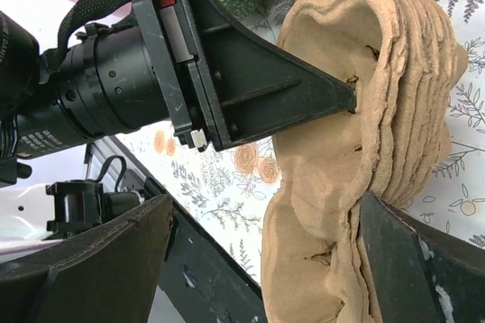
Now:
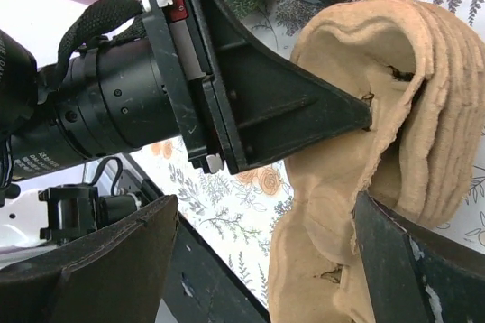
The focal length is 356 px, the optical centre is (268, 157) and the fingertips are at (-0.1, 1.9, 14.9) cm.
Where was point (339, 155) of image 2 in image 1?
[326, 137]
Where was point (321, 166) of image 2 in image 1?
[308, 148]
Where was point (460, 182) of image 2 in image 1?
[427, 151]
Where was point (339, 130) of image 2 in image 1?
[323, 111]
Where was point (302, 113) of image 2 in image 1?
[286, 94]
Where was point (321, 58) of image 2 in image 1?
[305, 42]
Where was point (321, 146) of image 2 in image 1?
[307, 128]
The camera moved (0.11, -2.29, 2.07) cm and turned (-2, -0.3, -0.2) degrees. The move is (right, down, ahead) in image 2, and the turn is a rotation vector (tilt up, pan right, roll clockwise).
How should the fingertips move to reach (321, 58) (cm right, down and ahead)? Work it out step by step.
In image 1: (305, 42)
Lens distortion: small
Corrected for the turn = (305, 42) rotated by (2, 0.3, 0.2) degrees = (308, 28)
Shift in y = 28 - 58 = -30 px
Pixels from centre = 28 - 157 = -129 px
Depth = (focal length * move down - pixels from centre * move ahead) / shift = (356 * (-2.29) - (-129) * 2.07) / (-30) = (-815.24 - (-267.03)) / (-30) = -548.21 / (-30) = 18.3 cm
Right of the camera = (x - centre x) * depth / focal length = (321 - 268) * 18.3 / 356 = 2.7 cm
Down from the camera = (y - centre y) * depth / focal length = (58 - 157) * 18.3 / 356 = -5.1 cm
From the fingertips = (right, down, depth) - fingertips = (2.7, -5.1, 18.3) - (-0.1, 1.9, 14.9) = (2.8, -7.0, 3.4) cm
Would the fingertips close on that exact spot? no
